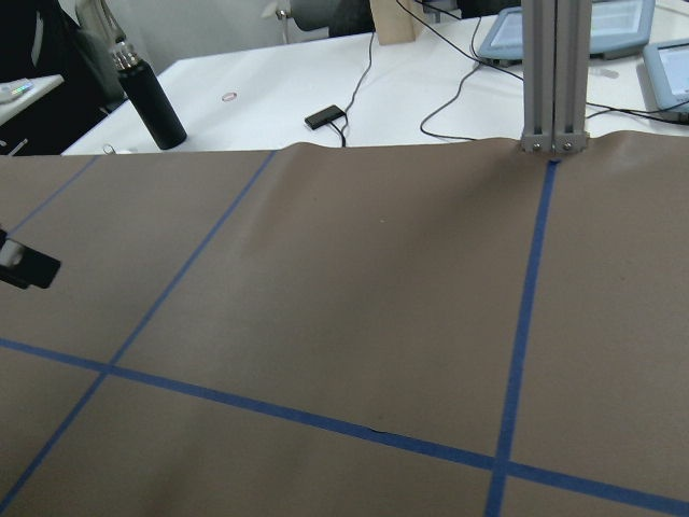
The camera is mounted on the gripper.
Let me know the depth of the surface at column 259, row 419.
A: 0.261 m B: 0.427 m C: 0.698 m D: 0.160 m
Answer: B
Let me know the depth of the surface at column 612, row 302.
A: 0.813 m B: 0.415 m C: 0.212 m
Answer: B
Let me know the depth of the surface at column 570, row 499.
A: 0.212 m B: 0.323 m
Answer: B
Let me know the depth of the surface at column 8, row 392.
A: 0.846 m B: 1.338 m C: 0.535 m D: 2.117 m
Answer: C
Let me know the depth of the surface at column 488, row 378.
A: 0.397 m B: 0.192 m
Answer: A
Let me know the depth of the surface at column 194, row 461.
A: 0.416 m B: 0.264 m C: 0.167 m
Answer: A
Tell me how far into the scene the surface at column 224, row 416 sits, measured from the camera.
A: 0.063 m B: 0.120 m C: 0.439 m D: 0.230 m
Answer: C
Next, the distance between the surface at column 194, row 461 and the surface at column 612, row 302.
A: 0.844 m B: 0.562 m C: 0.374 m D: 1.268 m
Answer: C
